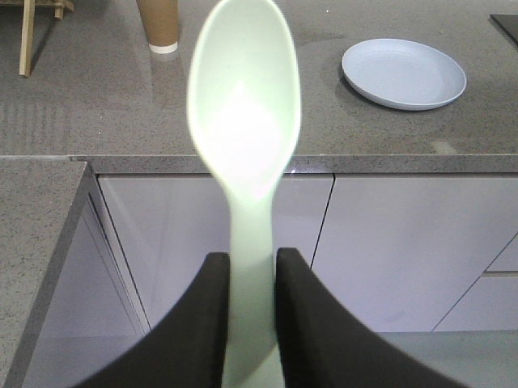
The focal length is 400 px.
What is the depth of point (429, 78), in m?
0.771
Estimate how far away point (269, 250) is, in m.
0.126
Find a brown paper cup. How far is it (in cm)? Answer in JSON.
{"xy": [159, 14], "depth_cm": 75.1}
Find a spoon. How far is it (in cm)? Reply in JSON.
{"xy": [244, 88], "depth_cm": 15.8}
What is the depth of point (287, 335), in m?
0.097
